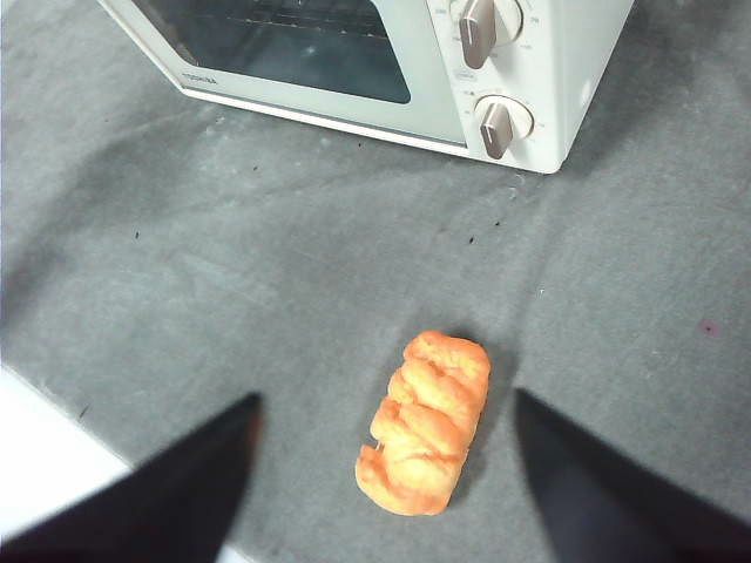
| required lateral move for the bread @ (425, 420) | right |
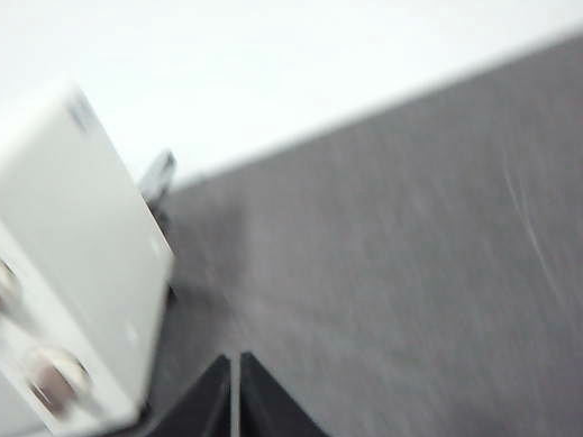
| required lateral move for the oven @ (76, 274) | left |
